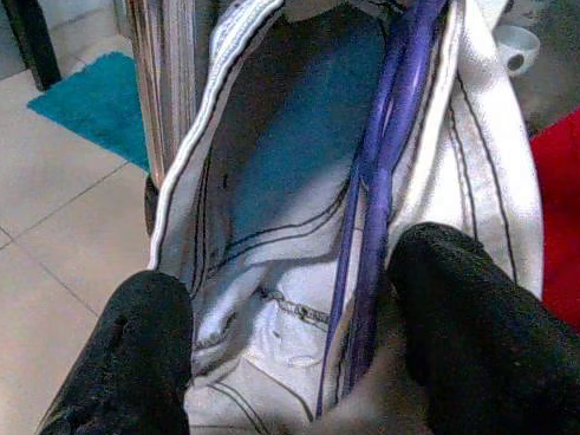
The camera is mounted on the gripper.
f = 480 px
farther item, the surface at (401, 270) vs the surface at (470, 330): surface at (401, 270)
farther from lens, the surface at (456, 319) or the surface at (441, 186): surface at (441, 186)
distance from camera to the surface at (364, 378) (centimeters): 9.1
